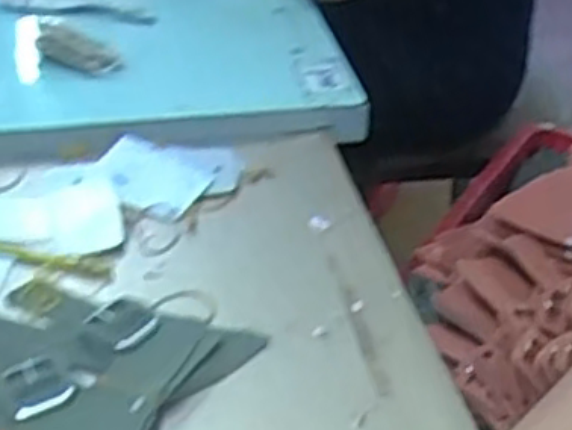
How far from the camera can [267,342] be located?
609 mm

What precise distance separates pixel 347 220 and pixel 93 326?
0.718 ft

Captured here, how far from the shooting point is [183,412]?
56.0cm

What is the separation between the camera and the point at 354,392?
1.892 ft

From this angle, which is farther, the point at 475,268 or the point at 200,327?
the point at 475,268

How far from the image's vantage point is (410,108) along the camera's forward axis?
3.487 ft

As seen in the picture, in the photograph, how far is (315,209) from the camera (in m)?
0.74

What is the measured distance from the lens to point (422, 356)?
1.974ft

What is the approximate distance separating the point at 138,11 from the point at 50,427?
54.5 cm

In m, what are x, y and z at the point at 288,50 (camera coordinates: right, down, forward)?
(0.003, -0.161, 0.932)

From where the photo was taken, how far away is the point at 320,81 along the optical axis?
87.1 centimetres

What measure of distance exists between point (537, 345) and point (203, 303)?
0.949 feet

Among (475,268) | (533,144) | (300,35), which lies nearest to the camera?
(475,268)

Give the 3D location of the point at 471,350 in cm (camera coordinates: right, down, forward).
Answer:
(16.3, 11.9, 79.3)

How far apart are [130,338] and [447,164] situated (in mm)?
732

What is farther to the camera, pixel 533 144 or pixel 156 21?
pixel 533 144

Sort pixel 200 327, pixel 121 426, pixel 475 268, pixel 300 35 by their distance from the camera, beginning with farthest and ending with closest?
pixel 300 35, pixel 475 268, pixel 200 327, pixel 121 426

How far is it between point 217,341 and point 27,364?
0.390 feet

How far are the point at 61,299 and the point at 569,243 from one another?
0.45 meters

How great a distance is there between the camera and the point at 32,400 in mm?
557

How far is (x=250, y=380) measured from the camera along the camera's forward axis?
1.917ft

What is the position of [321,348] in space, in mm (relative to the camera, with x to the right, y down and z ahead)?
(24, 89, 609)

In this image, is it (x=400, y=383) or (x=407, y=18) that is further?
(x=407, y=18)
